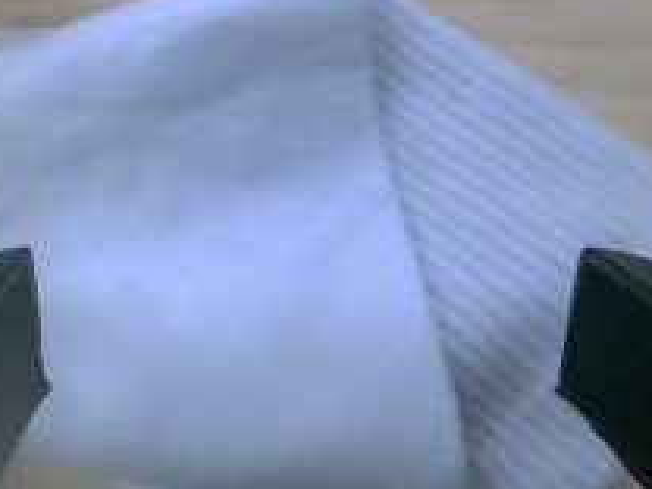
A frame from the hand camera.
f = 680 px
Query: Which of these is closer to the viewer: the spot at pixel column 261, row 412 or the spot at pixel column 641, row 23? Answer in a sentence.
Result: Looking at the spot at pixel column 261, row 412 and the spot at pixel column 641, row 23, what sits nearer the lens is the spot at pixel column 261, row 412.
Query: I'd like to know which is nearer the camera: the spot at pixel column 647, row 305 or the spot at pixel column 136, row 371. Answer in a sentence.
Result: The nearer to the camera, of the spot at pixel column 647, row 305 and the spot at pixel column 136, row 371, is the spot at pixel column 647, row 305.
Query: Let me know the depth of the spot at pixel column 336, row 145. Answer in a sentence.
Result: In this image, the depth of the spot at pixel column 336, row 145 is roughly 0.137 metres.
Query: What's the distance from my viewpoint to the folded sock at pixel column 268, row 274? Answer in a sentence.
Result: The folded sock at pixel column 268, row 274 appears at a camera distance of 0.131 metres.
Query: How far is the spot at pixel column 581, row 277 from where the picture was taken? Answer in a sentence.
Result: The spot at pixel column 581, row 277 sits 0.095 metres from the camera.
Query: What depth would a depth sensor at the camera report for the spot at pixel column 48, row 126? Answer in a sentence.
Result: Looking through the camera, the spot at pixel column 48, row 126 is about 0.123 metres away.
